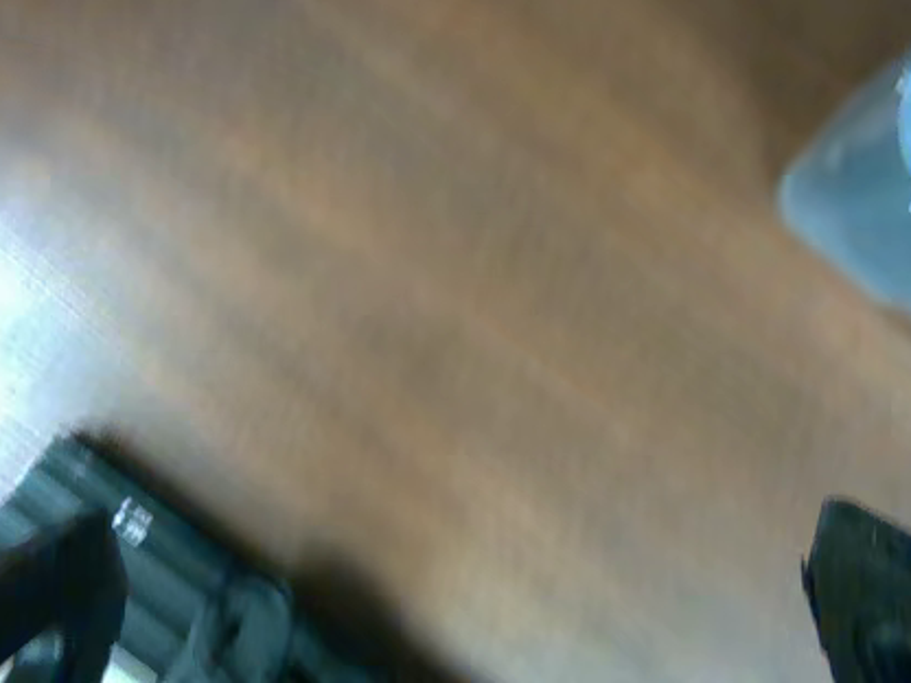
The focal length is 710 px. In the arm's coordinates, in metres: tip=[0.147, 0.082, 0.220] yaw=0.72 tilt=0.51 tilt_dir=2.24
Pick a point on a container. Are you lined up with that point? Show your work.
Container: pixel (901, 204)
Spot straight below the gripper: (455, 393)
Gap right in the picture ≈ 0.152 m
Gap up in the picture ≈ 0.073 m
Picture right, in the arm's axes = (cos(yaw), sin(yaw)) = (cos(0.72), sin(0.72)) = (0.752, 0.659)
Picture up, in the arm's axes = (-sin(yaw), cos(yaw)) = (-0.659, 0.752)
Move = gap right · picture right + gap up · picture up = 0.152 · (0.752, 0.659) + 0.073 · (-0.659, 0.752) = (0.066, 0.155) m
New position = tip + move = (0.147, 0.082) + (0.066, 0.155) = (0.213, 0.237) m
Distance to move = √(0.066² + 0.155²) = 0.168 m
Lined up (within 0.02 m)? 0.168 ≥ 0.02, so no
